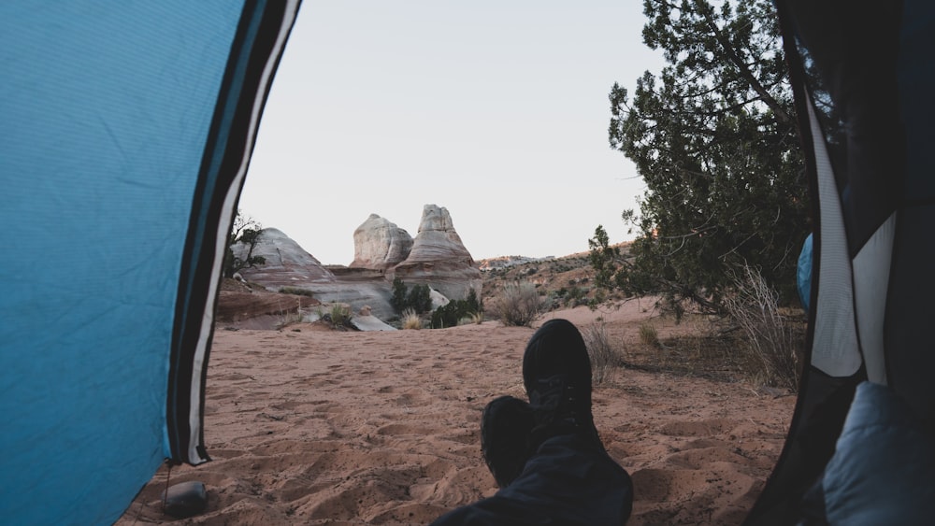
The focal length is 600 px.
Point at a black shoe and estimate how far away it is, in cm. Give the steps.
Position in the image: (559, 382)
Edge pixels: (551, 319), (566, 433)
Apparent size = sqrt((566 - 551)^2 + (433 - 319)^2) = 115 px
Real size ≈ 25.0 cm
Depth = focal length * real size / apparent size = 600 * 25.0 / 115 = 130.4 cm
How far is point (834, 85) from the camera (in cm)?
100.6
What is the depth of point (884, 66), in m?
0.975
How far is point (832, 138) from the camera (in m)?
1.044
